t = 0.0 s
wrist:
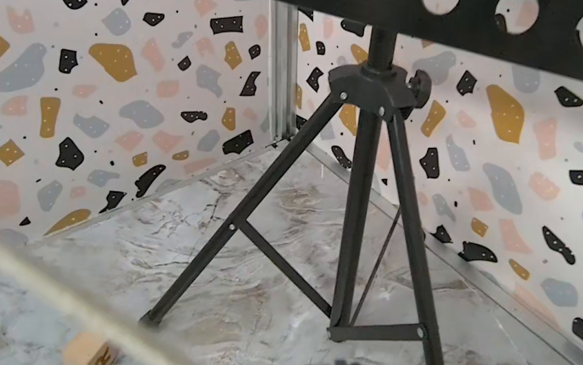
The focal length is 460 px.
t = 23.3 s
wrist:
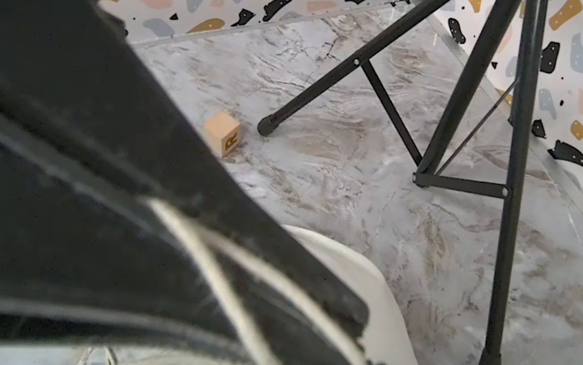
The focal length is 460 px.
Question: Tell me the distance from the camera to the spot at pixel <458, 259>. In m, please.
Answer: 0.467m

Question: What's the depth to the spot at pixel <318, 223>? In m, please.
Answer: 0.483m

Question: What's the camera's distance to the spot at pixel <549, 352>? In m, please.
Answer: 0.423m

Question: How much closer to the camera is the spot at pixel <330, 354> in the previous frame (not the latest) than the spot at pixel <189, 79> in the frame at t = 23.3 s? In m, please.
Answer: 0.116m

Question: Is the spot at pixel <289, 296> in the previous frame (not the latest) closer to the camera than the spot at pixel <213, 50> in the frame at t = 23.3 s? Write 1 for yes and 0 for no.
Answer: 1

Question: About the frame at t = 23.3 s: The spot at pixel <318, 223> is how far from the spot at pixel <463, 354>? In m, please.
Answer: 0.175m

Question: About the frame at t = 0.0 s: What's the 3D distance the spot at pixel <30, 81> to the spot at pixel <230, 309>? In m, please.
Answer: 0.331m

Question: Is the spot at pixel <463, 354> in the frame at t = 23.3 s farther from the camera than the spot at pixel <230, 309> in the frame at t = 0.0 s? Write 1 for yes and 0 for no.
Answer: 0

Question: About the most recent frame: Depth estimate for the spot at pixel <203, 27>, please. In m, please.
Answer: 0.702m

